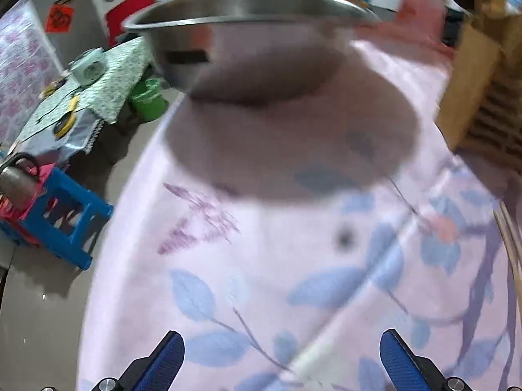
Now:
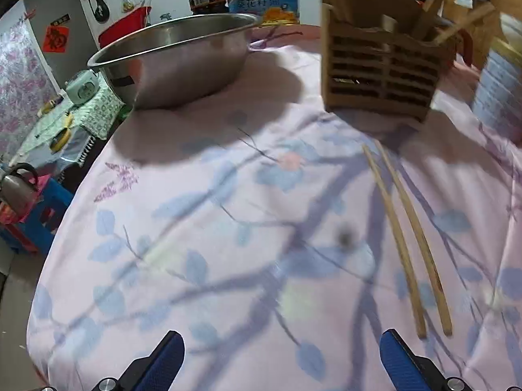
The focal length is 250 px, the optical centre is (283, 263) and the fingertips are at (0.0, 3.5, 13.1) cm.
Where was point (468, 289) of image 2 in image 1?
out of view
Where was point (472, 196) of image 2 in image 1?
out of view
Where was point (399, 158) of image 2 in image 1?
[517, 225]
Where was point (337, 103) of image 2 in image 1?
[465, 146]
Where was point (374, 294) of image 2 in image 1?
[507, 380]
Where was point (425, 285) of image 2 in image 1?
out of view
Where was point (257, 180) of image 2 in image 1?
[424, 257]
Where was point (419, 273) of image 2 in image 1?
out of view
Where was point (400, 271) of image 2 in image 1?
out of view
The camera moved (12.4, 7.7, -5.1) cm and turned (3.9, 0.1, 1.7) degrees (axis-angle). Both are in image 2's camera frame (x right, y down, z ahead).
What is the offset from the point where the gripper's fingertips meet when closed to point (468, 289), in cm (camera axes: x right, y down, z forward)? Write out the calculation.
Match in image 1: out of view, so can't triangulate
Depth ≈ 16.6 cm
Right of the camera ≈ 15.5 cm
Down from the camera ≈ 2.1 cm
Offset = (right, down, depth) − fingertips = (15.5, 2.1, 16.6) − (0.0, 3.5, 13.1) = (15.5, -1.4, 3.5) cm
Would the fingertips close on that exact spot? no
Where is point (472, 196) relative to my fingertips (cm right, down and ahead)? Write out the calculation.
Match in image 1: out of view, so can't triangulate
Depth ≈ 20.6 cm
Right of the camera ≈ 20.6 cm
Down from the camera ≈ -7.3 cm
Offset = (right, down, depth) − fingertips = (20.6, -7.3, 20.6) − (0.0, 3.5, 13.1) = (20.6, -10.8, 7.5) cm
Would the fingertips close on that exact spot? no
